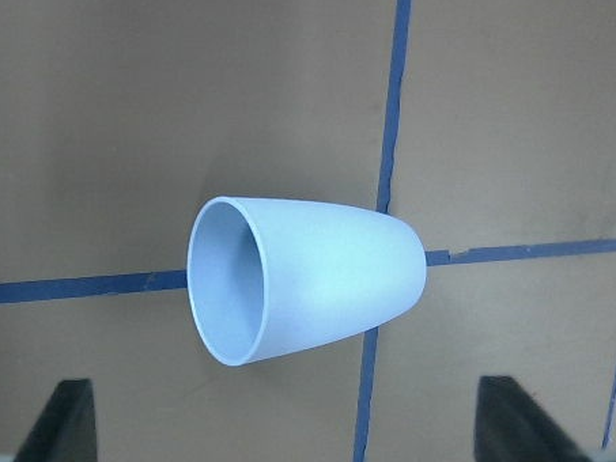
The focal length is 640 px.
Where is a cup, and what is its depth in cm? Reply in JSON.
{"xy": [288, 275], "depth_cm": 26.8}
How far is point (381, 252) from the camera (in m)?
0.303
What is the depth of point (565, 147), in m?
0.423
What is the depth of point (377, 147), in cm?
36.2
